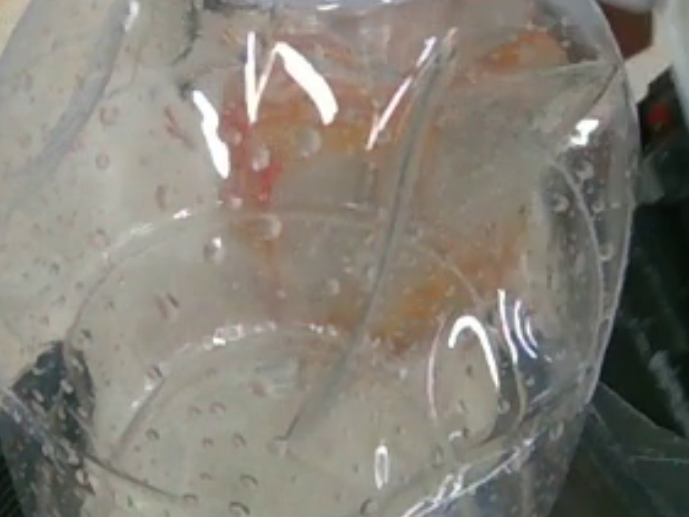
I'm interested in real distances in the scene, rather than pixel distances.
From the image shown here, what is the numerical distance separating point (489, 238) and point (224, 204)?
0.024 m

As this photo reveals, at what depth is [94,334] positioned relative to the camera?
0.277 feet

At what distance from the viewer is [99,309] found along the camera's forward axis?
8.4 centimetres

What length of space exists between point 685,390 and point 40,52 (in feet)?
0.589

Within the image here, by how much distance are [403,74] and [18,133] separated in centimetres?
3.5

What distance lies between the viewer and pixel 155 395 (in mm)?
84

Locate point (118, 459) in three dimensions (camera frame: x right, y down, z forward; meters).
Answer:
(-0.019, 0.016, 0.086)

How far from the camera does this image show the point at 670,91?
234mm

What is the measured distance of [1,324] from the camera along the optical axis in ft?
0.296

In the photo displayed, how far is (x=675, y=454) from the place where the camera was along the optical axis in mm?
104

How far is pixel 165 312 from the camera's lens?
83 millimetres

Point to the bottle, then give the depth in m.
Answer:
(295, 317), 0.083 m

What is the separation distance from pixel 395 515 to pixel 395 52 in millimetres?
38

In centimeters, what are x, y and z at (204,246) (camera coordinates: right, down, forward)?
(-1.1, -0.1, 8.3)

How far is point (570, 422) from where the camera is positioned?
10.8cm
